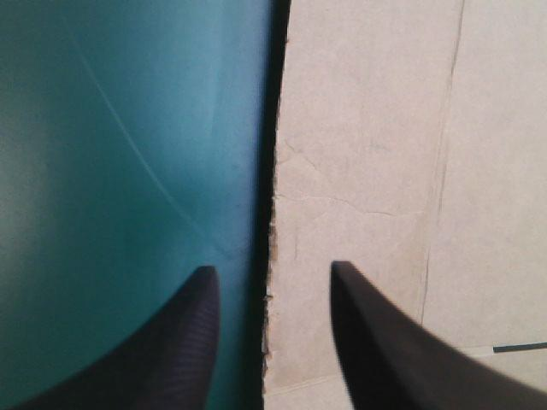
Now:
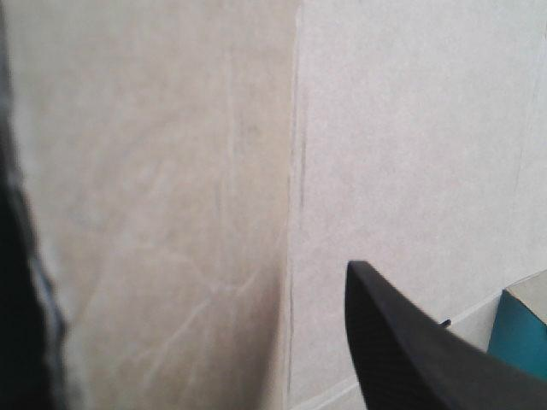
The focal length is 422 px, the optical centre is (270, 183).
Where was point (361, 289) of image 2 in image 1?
on the gripper
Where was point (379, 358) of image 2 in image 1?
on the gripper
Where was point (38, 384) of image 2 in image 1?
on the gripper
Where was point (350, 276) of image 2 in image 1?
on the gripper
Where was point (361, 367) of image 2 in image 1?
on the gripper
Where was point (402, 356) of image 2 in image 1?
on the gripper
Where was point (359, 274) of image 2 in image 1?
on the gripper
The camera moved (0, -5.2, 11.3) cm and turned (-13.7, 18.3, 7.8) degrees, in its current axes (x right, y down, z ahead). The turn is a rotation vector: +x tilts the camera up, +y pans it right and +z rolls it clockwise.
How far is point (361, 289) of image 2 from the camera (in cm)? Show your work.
Same point in image 1: it moves with the camera, so can't triangulate
Depth: about 10.1 cm
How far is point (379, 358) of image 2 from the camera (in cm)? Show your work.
Same point in image 1: it moves with the camera, so can't triangulate
Depth: about 9.1 cm
